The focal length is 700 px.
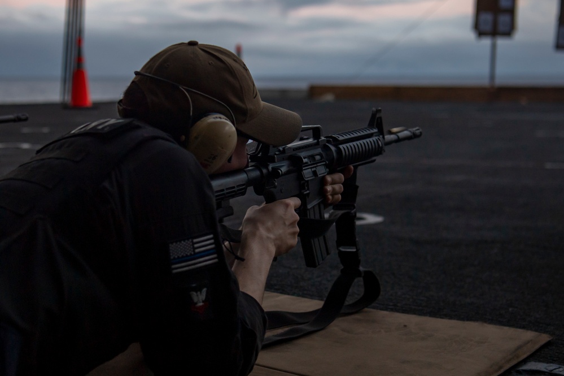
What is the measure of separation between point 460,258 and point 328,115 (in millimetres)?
12474

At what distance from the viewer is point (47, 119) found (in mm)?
13383

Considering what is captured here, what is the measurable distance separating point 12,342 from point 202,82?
28.8 inches

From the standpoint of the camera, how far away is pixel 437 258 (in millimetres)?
4414

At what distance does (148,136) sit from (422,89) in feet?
84.3

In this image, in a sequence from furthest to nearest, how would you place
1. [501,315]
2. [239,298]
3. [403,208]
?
[403,208], [501,315], [239,298]

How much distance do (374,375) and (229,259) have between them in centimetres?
66

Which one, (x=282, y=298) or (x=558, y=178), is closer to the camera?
(x=282, y=298)

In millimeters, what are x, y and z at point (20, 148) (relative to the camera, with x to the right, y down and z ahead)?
(-3357, -500, 9023)

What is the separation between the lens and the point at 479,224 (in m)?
5.49

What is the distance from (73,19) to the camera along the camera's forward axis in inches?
658

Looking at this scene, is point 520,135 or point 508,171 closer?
point 508,171

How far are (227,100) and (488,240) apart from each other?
11.7 feet

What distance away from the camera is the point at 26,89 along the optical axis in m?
51.1

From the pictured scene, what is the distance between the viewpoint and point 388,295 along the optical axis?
362 centimetres

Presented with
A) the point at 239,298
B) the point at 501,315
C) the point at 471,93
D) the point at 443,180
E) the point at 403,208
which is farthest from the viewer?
the point at 471,93

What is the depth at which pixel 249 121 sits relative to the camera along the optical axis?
189 centimetres

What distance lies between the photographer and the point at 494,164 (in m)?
9.24

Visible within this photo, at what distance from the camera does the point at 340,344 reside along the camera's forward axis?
2.81 meters

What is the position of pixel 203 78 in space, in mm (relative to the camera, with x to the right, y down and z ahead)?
(-190, -265, 1702)

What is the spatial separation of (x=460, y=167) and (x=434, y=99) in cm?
1802

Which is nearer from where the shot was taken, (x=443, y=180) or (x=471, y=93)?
(x=443, y=180)

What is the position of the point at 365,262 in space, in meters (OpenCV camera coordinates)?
(0.51, 0.45, 4.29)
